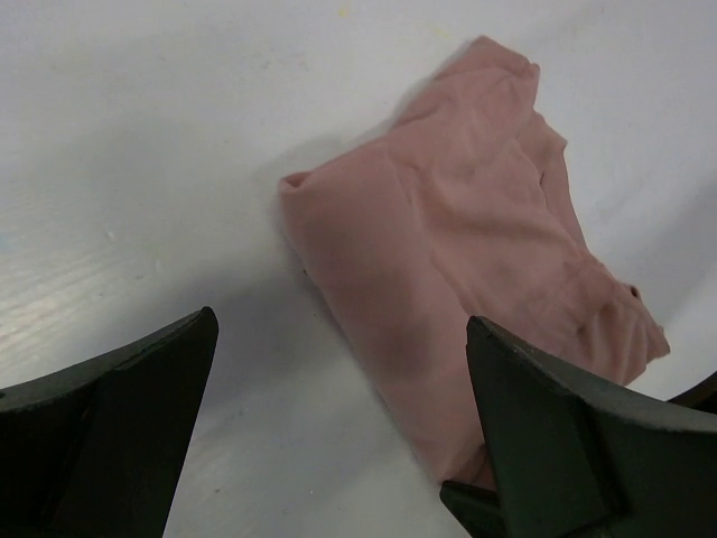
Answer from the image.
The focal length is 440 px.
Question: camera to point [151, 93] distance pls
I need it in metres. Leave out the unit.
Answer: 0.20

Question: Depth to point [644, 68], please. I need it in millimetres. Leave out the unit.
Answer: 389

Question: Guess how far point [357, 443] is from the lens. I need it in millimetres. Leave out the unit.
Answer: 233

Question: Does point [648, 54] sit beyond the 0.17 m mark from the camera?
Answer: Yep

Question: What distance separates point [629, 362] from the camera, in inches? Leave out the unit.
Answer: 12

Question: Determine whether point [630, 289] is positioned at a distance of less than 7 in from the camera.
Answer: Nope

